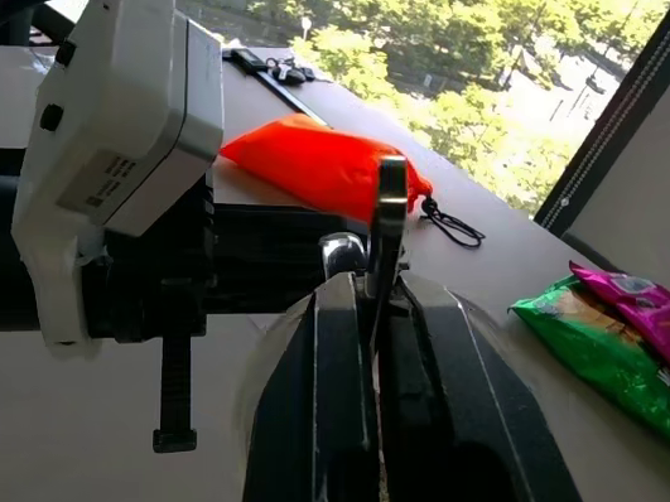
(1) Camera-to-spot at (141, 305) range? Answer in cm.
Solution: ~14.3cm
(2) How far does the camera sit from the spot at (307, 199)? Answer in cm.
Solution: ~45.1cm
(3) Tell me how far into the scene the spot at (172, 81) sits, measured from the camera. Answer in cm.
Solution: ~10.4cm
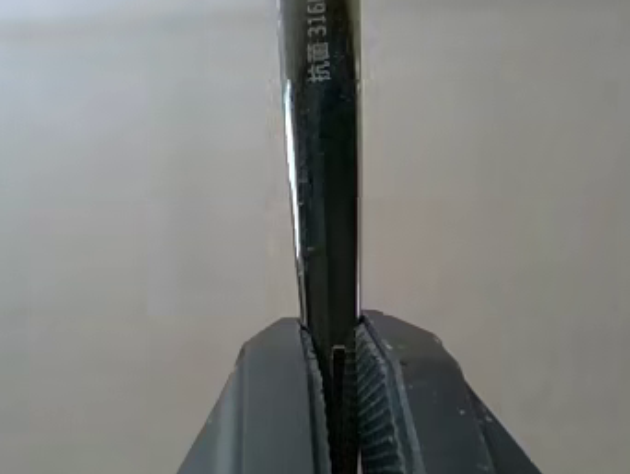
(4) Camera-to-spot at (166, 96) range? Answer in cm.
Solution: ~18.9cm
(5) How far does the camera sit from the spot at (146, 139)? Answer in cm.
Solution: ~18.1cm
(6) Tell me how far into the scene the spot at (303, 120) sits, measured from the camera. Answer in cm.
Solution: ~9.3cm
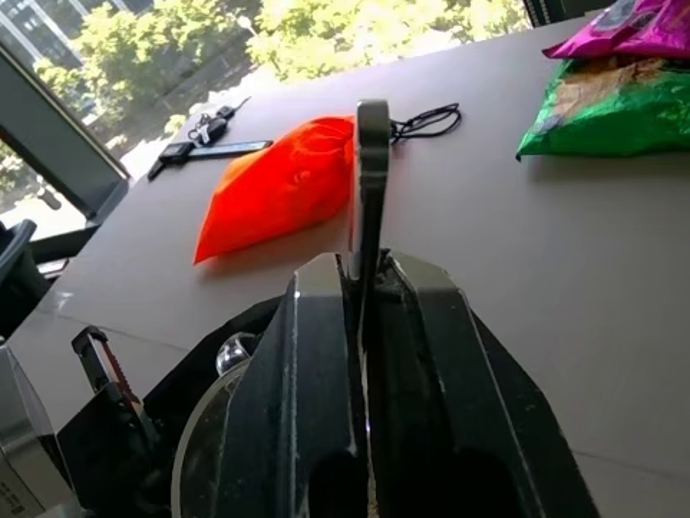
(7) Camera-to-spot at (429, 396) range? Answer in cm.
Solution: ~6.5cm
(8) How far does the camera sit from the spot at (514, 121)? Answer in cm.
Solution: ~45.3cm
(9) Tell me how far into the scene the spot at (220, 259) sits, measured from the camera. Answer in cm.
Solution: ~53.0cm
